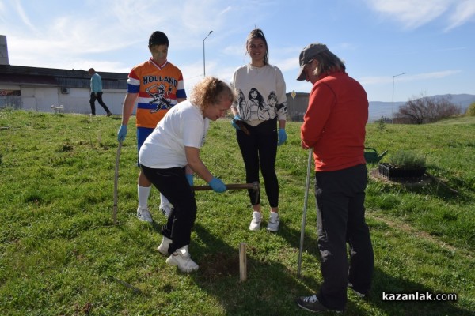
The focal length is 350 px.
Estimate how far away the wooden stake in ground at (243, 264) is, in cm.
332.2
